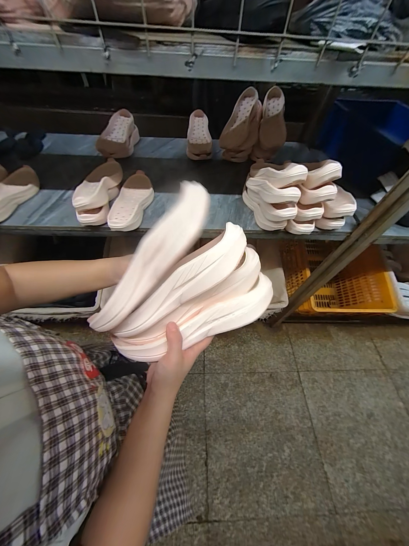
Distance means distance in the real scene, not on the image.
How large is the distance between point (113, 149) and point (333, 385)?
1792 mm

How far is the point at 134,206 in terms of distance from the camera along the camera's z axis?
2.029 feet

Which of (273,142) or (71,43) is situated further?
(273,142)

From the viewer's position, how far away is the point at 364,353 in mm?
1364

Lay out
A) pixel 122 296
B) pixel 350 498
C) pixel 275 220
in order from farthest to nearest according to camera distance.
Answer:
1. pixel 350 498
2. pixel 275 220
3. pixel 122 296

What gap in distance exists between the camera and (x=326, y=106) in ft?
2.923

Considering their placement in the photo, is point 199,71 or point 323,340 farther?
point 323,340

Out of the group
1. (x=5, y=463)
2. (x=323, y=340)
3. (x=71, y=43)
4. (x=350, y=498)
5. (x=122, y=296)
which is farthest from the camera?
(x=323, y=340)

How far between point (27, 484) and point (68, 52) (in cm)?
54.7

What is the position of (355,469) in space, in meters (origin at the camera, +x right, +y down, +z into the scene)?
(0.806, 1.048, 1.025)

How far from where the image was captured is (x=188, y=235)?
0.234 meters

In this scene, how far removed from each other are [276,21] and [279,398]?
58.73 inches

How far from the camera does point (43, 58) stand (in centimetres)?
30.7

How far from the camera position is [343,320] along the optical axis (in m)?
1.336

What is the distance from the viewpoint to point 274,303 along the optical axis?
994 mm

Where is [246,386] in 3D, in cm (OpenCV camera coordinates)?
(26.4, 71.0, 120.1)

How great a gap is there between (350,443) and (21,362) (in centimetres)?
162.2

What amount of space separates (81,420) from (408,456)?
5.802ft

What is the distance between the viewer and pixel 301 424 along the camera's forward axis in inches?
43.92

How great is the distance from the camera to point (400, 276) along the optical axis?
4.550 feet

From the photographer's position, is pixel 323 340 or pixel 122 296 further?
pixel 323 340

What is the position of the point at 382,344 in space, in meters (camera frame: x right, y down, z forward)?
(1.294, 0.518, 1.398)

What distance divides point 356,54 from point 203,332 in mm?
501
